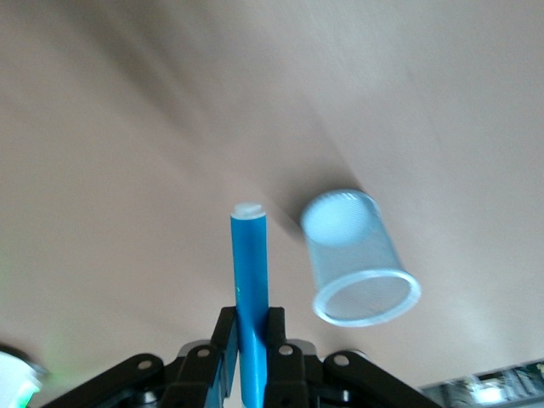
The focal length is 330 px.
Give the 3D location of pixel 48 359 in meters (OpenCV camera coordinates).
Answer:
(-0.373, 0.255, 0.538)

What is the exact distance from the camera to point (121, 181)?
295 millimetres

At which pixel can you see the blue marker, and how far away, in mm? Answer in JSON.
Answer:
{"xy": [252, 288], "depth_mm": 137}

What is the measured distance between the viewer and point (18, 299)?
0.413 m

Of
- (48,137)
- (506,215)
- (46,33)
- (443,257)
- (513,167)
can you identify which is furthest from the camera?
(443,257)

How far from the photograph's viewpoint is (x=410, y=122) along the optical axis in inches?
10.71

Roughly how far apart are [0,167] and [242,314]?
269 millimetres

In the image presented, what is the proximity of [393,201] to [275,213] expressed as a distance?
120 millimetres

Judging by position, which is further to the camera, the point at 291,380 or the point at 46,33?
the point at 46,33

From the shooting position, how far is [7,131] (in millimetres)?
254

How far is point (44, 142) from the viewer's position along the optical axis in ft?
0.861

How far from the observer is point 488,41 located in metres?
0.231

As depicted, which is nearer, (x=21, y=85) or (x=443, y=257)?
(x=21, y=85)

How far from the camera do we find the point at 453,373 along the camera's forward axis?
0.709 m

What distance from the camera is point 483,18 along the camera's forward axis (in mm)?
220

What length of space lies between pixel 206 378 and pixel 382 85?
231 millimetres

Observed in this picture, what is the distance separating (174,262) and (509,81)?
0.361m

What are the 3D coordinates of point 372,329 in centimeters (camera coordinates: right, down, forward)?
(16.2, 20.3, 53.7)
